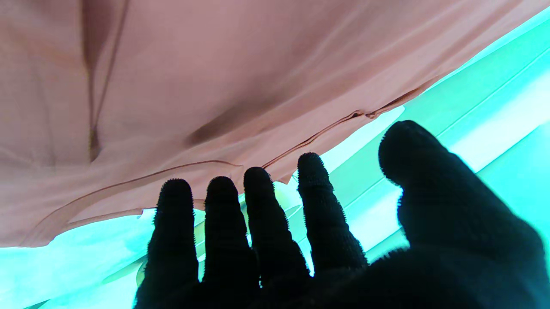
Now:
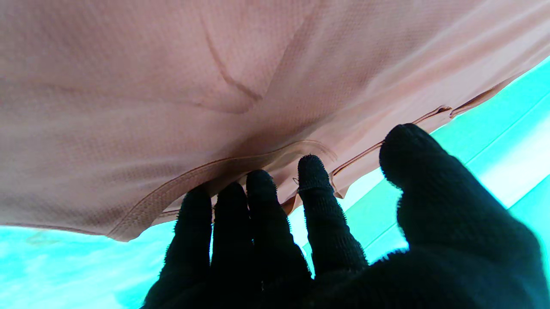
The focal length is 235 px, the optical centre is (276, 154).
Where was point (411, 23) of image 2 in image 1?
out of view
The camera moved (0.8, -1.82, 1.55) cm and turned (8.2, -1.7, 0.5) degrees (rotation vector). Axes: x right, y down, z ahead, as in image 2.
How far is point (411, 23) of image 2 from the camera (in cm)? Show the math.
Same point in image 1: out of view, so can't triangulate
Depth by eye ≈ 10.6 cm
